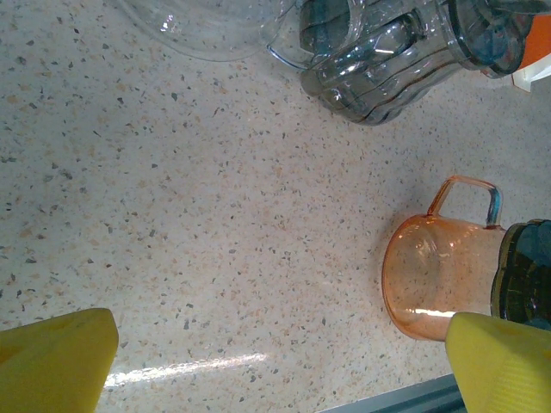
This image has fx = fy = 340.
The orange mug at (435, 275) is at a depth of 248 mm.
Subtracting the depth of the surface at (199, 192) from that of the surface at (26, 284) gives -44 mm.
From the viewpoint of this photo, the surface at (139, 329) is 170 mm away.
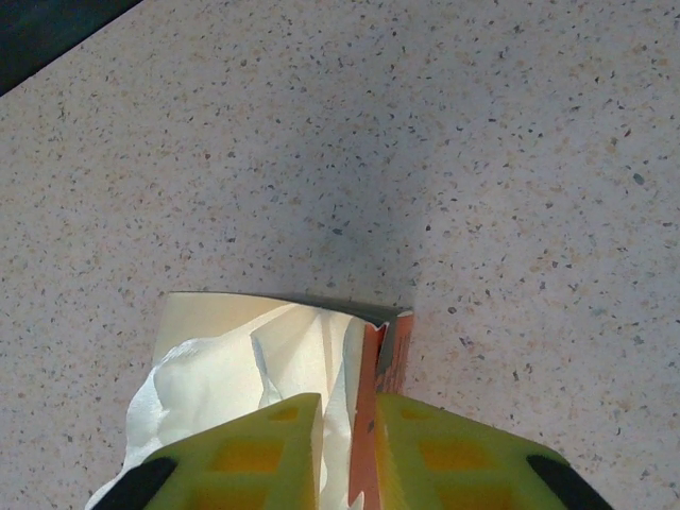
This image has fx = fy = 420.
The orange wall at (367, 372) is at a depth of 90 mm.
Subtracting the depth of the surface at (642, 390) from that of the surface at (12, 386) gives 70 mm.
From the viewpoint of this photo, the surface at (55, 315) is 241 mm away.
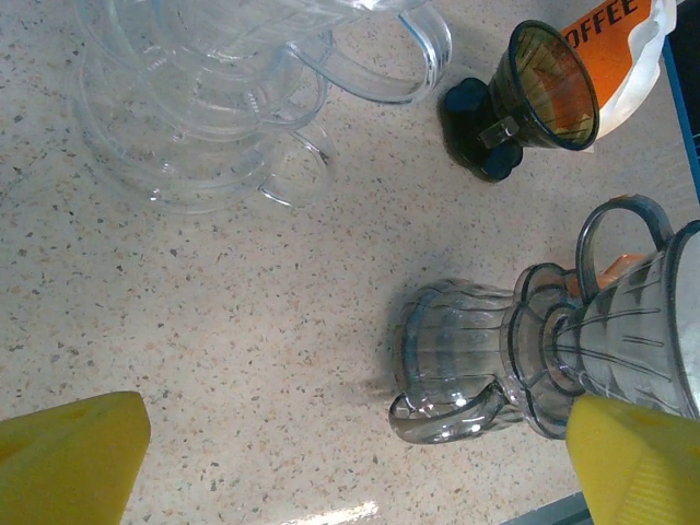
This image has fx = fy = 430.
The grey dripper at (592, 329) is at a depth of 188 mm.
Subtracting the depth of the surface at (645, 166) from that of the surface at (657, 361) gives -407 mm.
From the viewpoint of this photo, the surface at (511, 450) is 329 mm away.
